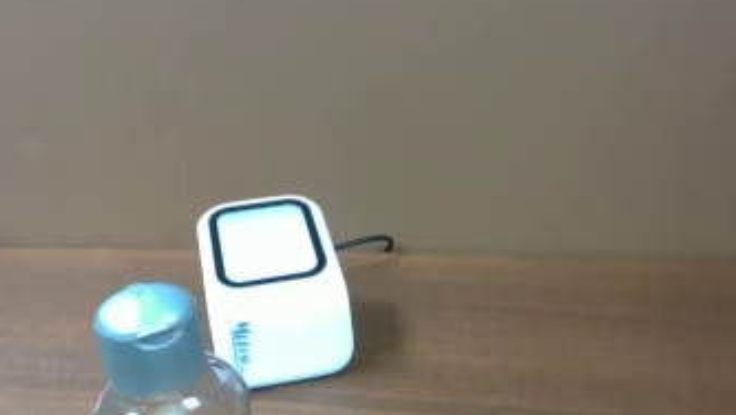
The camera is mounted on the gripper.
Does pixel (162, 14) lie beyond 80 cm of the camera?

Nope.

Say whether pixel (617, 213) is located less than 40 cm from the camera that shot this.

Nope.

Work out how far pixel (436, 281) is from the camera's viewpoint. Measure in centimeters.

58.5 cm.

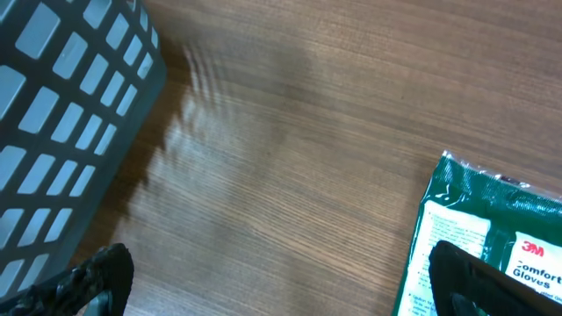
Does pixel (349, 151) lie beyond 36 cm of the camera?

Nope.

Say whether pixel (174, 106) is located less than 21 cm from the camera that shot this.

Nope.

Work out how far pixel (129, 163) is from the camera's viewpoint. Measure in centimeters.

27.9 cm.

